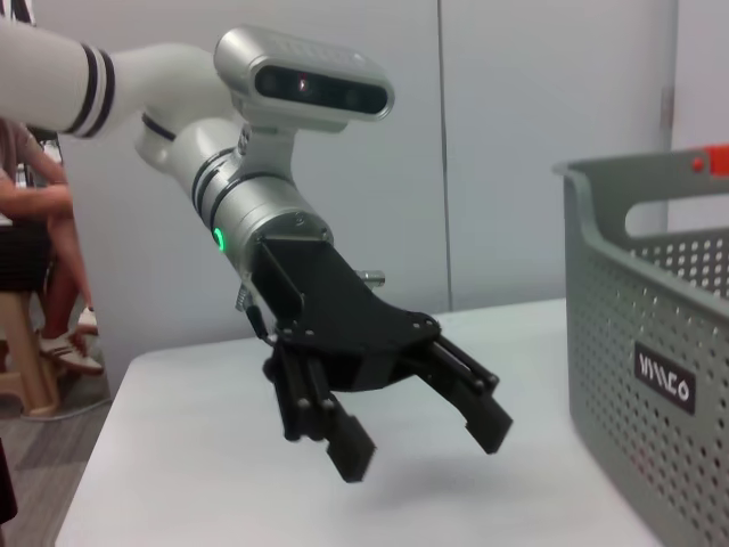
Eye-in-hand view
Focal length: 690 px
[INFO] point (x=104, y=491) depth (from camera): 0.48 m
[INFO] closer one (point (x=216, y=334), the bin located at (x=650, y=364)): the bin located at (x=650, y=364)
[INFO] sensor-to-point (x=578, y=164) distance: 0.49 m
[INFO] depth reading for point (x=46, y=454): 1.95 m
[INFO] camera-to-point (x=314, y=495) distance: 0.46 m
